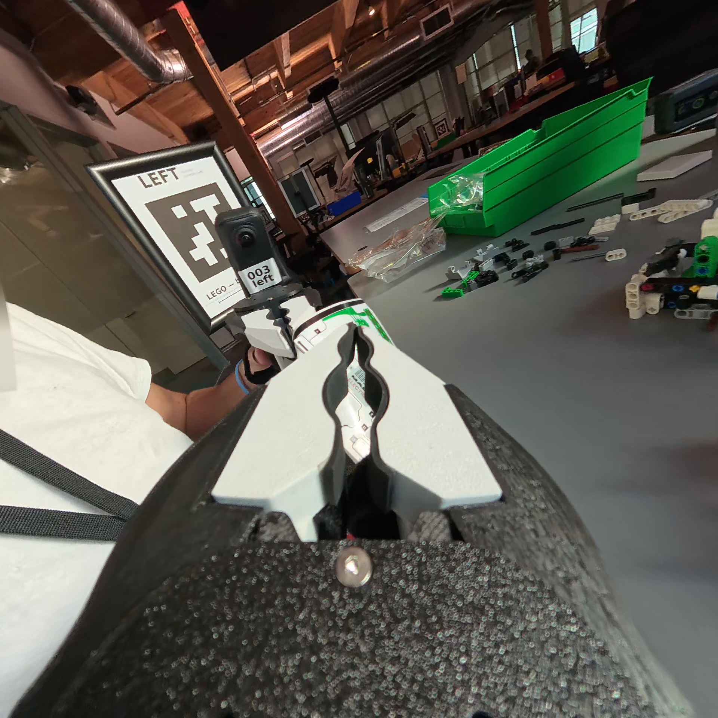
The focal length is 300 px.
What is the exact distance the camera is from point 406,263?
56.2cm

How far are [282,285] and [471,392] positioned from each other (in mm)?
228

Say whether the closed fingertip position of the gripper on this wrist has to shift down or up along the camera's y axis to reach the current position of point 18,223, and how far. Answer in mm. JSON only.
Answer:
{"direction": "up", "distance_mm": 814}

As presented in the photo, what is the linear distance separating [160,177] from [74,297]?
246.7 cm

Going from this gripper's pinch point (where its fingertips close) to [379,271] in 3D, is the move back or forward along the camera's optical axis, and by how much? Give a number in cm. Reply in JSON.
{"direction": "forward", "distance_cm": 43.7}

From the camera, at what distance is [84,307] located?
2.322 metres

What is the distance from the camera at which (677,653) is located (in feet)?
0.344

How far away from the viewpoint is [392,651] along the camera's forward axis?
0.041 meters

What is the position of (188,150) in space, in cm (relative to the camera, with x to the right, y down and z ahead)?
(-32.2, -39.4, 57.0)

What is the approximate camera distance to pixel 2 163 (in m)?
2.045

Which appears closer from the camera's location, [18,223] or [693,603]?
[693,603]

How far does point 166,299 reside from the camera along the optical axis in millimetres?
2887

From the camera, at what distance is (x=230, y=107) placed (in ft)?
10.148

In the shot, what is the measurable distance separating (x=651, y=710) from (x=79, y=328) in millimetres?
3175

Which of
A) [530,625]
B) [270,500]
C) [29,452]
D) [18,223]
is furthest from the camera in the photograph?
[18,223]

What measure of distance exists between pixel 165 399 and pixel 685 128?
933 millimetres

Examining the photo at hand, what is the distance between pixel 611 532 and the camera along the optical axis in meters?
0.139

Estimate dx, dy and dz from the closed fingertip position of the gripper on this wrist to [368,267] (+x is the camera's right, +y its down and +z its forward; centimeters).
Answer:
(2.1, -17.1, 45.7)

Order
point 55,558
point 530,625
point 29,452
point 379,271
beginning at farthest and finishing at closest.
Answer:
point 379,271 > point 29,452 > point 55,558 > point 530,625

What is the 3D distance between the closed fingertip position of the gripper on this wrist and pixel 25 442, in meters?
0.251

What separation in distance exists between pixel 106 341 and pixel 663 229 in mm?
3514

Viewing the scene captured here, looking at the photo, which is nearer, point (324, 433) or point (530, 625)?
point (530, 625)

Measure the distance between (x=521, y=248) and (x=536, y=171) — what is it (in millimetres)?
144

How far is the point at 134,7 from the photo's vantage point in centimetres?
270.1

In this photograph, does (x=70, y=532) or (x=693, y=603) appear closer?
(x=693, y=603)

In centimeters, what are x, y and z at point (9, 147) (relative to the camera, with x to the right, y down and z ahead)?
(-252.4, -153.2, 217.8)

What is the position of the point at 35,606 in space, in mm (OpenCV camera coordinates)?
(-170, 130, 158)
